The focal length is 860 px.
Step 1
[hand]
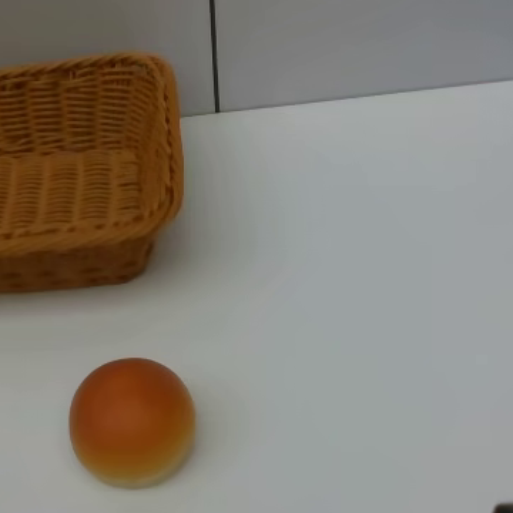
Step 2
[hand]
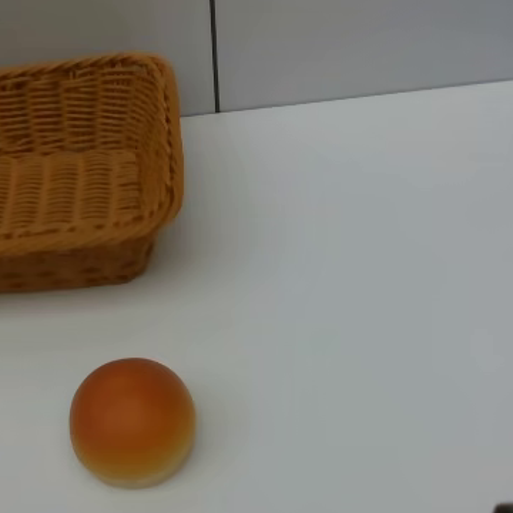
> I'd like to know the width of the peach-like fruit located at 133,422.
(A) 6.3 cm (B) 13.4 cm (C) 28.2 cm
(A) 6.3 cm
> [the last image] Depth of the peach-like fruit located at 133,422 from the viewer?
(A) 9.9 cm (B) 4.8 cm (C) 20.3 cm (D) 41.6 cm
(D) 41.6 cm
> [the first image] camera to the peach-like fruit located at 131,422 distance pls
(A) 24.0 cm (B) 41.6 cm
(B) 41.6 cm
